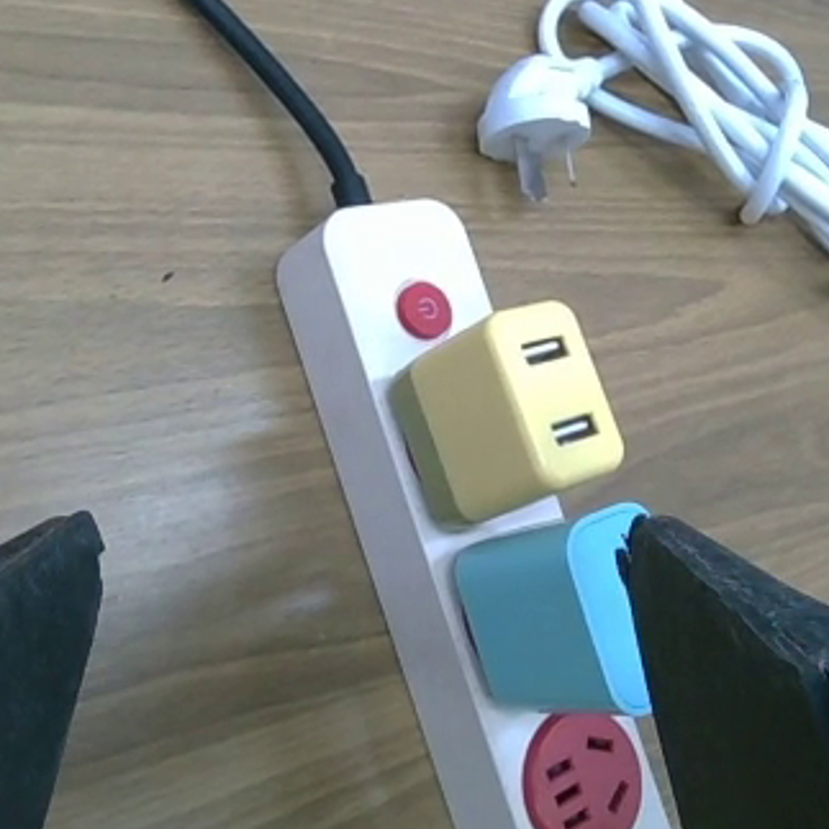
<question>Seen in this image, does the gripper lie right or left of the blue adapter at <550, 617>?
A: left B: right</question>
<answer>A</answer>
<question>In the photo, is the white power strip at <376, 437> further right or further left than the blue adapter at <550, 617>?
A: right B: left</question>
<answer>B</answer>
<question>The yellow adapter at <512, 411> is where the white power strip at <376, 437> has to end up. Which way does it move, left or right?
A: right B: left</question>
<answer>A</answer>
